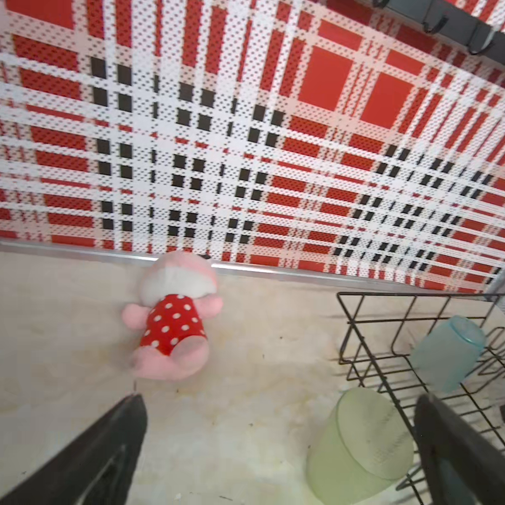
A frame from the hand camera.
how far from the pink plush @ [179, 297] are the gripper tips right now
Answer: About 32.1 centimetres.
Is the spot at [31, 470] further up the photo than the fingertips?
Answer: No.
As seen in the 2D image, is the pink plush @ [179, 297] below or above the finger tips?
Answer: Above.
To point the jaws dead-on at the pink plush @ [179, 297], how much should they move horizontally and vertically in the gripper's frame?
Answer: Left 13.2 centimetres, then down 13.9 centimetres.
